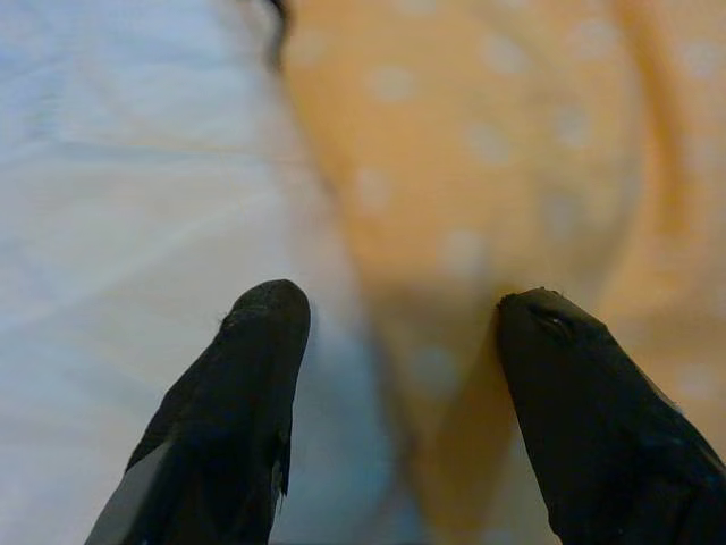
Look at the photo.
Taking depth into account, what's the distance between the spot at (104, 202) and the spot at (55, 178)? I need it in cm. 1.7 cm
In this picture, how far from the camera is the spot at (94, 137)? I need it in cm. 13.7 cm
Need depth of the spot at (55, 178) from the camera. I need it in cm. 13.0 cm
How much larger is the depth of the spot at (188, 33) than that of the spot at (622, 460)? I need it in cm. 8.9 cm
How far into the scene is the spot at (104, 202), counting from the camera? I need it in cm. 12.8 cm
